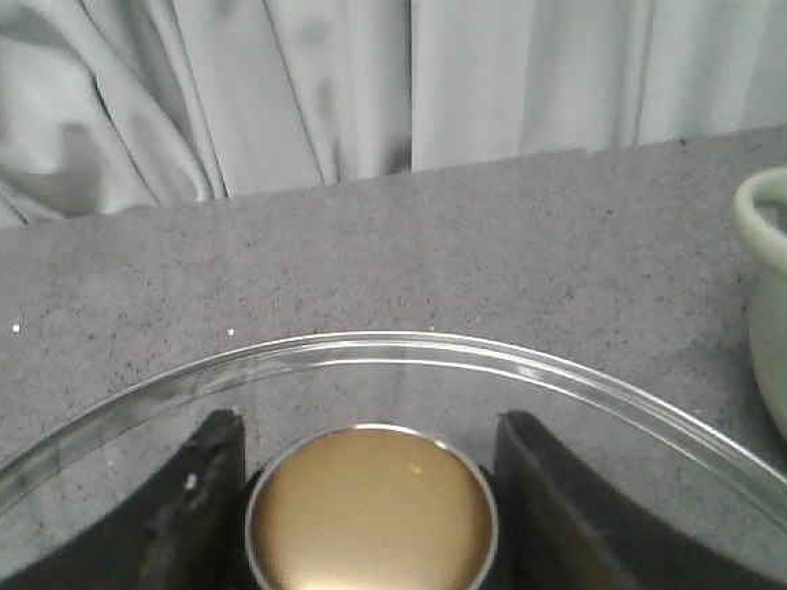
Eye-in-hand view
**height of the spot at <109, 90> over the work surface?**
Its height is 3.7 inches.

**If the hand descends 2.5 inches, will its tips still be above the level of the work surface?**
Yep

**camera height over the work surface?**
The camera is at 9.4 inches.

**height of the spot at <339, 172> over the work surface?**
Its height is 0.0 inches.

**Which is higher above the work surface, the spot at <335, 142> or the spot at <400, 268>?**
It's the spot at <335, 142>.

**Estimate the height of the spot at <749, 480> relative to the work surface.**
Its height is 3.4 inches.

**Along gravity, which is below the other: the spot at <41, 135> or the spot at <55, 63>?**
It's the spot at <41, 135>.

